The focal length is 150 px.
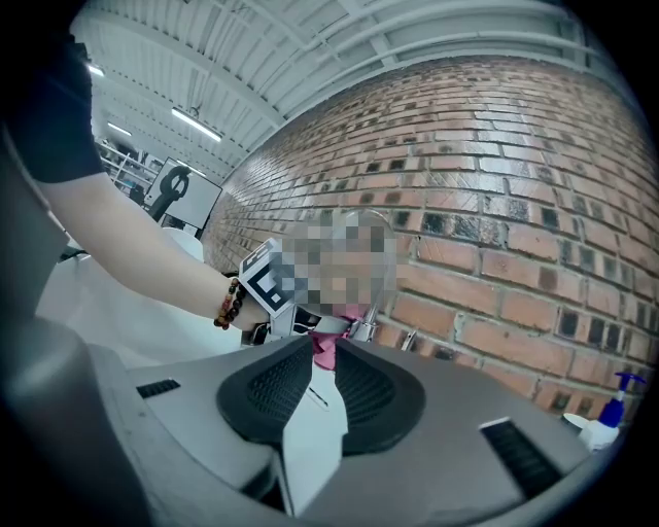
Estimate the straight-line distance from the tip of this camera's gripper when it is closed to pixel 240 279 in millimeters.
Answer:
115

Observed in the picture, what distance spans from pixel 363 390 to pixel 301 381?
43mm

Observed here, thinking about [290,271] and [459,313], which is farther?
[459,313]

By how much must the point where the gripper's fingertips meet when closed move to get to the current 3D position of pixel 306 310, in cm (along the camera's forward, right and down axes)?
(9.6, -1.7, 1.3)

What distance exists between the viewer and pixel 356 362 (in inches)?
3.18

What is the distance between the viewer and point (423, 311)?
0.816ft

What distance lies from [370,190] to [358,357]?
434 mm

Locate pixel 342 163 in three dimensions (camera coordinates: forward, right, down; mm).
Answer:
(535, 69, -375)

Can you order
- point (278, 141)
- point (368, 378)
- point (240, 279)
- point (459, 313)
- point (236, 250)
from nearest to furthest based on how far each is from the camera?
point (368, 378)
point (240, 279)
point (459, 313)
point (236, 250)
point (278, 141)

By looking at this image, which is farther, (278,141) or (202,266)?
(278,141)

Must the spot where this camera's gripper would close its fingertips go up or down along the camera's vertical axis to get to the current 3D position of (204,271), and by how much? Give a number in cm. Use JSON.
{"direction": "up", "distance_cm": 4.0}

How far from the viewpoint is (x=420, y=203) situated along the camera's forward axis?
1.020 ft

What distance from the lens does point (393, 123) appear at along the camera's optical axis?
1.441 ft

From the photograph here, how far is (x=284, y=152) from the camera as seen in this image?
1031mm

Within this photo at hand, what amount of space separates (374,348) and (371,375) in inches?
0.75

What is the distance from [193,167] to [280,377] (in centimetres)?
682.7

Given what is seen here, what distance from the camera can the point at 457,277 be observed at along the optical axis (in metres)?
0.228

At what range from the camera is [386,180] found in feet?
1.269

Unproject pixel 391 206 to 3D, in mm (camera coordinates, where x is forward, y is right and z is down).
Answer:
(355, 167, -136)

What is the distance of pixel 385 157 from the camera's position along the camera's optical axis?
413 mm

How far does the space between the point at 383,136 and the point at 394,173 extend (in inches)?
8.57

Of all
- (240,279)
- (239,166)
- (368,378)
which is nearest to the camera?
(368,378)

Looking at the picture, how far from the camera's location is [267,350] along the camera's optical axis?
0.253ft

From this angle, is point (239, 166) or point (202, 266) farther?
point (239, 166)

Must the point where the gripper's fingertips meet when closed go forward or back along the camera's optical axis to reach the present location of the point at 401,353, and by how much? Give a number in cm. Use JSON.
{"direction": "back", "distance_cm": 2.9}

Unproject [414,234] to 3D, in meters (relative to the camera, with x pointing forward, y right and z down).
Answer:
(0.302, 0.192, -0.058)

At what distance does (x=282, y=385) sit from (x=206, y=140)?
4.996m
